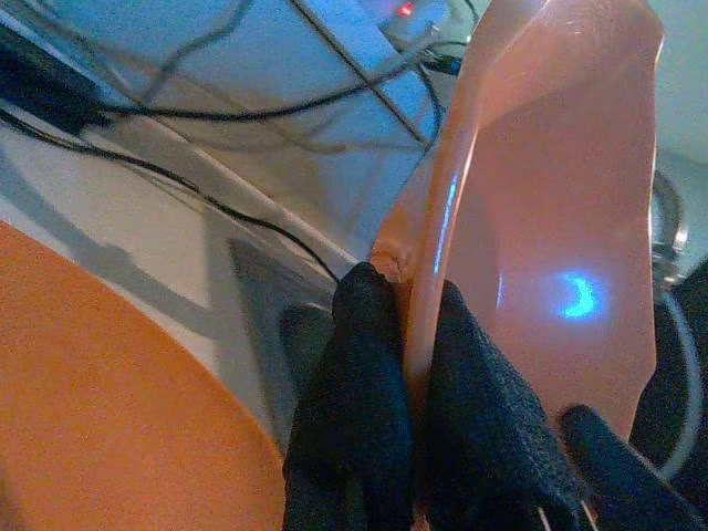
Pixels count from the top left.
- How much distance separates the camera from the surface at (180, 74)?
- 38.0 cm
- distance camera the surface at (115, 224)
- 28.0 cm
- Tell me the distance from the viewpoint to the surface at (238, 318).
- 30.7 cm
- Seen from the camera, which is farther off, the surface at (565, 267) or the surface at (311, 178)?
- the surface at (311, 178)
